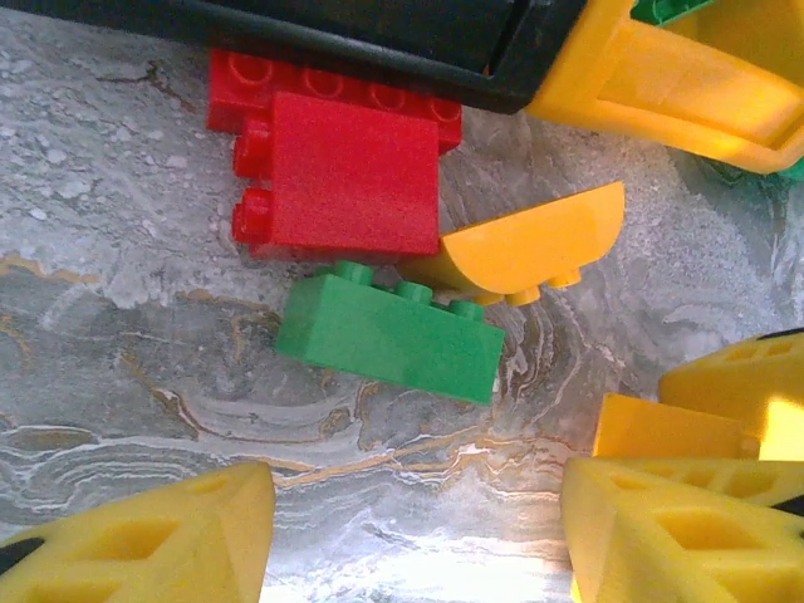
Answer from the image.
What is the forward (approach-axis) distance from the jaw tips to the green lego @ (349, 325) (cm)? 2.4
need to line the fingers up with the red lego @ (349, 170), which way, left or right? left
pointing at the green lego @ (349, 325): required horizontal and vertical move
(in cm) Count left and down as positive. 1.4, -2.2
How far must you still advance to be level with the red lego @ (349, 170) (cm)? 3.9
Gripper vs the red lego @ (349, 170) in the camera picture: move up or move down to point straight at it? up
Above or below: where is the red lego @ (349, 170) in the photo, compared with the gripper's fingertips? above
